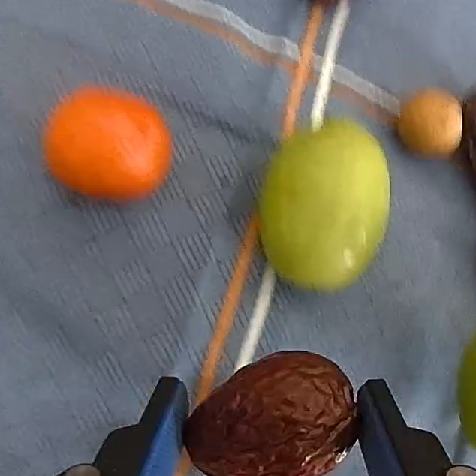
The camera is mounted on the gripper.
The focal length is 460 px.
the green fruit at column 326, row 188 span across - 4.2 cm
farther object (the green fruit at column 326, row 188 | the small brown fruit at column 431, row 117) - The small brown fruit
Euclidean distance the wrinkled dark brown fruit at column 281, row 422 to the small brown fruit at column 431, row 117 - 13.2 cm
